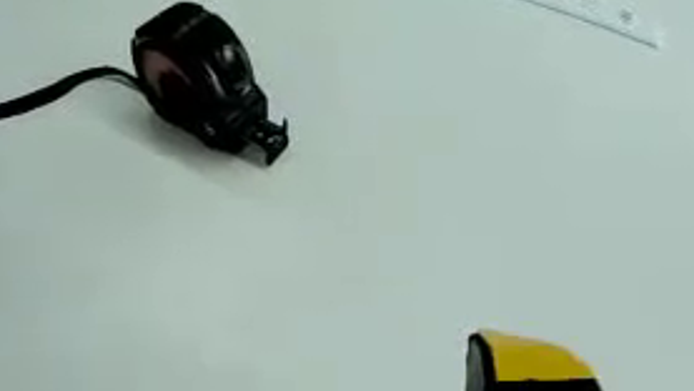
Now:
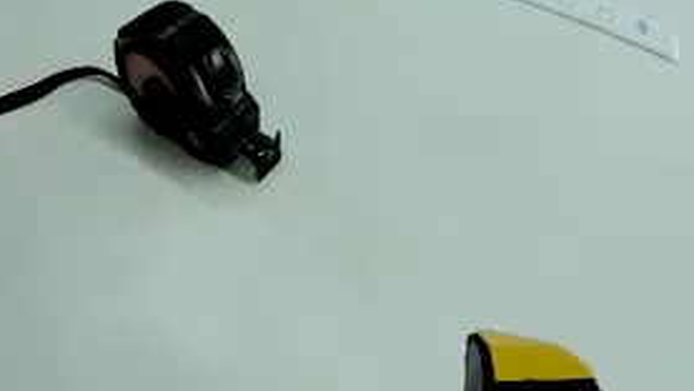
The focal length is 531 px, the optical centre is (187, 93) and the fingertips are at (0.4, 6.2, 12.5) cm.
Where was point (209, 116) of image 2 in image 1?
[222, 106]
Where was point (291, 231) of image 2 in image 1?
[298, 225]
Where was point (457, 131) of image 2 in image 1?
[452, 119]
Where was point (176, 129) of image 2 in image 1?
[191, 120]
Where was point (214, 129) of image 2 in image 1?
[226, 118]
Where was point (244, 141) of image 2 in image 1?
[253, 129]
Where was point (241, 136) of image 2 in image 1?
[251, 124]
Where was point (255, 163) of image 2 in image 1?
[265, 148]
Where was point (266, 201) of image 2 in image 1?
[276, 190]
